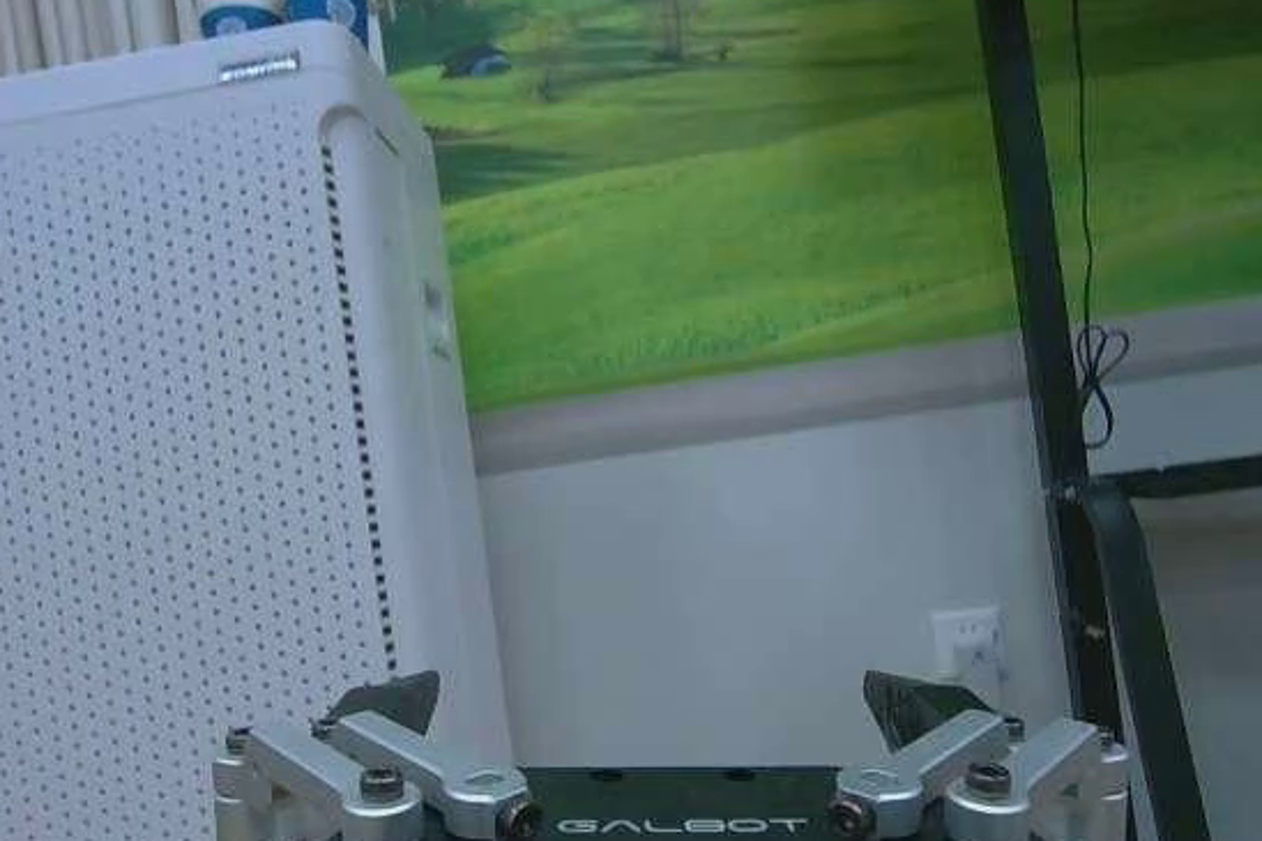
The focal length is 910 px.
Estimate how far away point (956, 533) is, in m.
1.147
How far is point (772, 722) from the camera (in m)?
1.174
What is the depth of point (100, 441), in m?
0.744
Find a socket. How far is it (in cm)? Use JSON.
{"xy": [968, 634], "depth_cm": 113.6}
